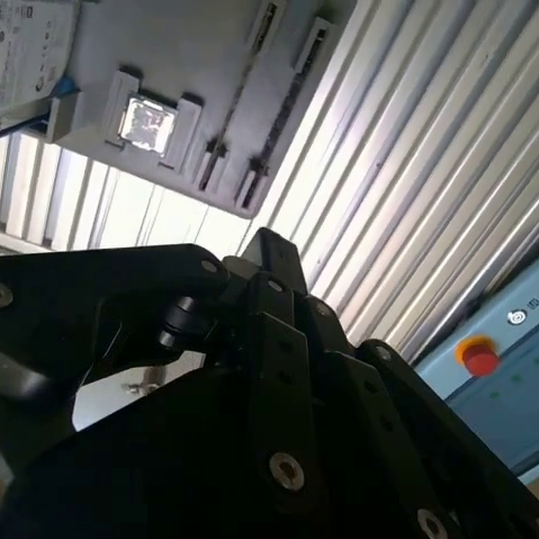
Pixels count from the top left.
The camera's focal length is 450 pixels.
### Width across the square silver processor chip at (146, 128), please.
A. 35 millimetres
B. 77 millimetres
A

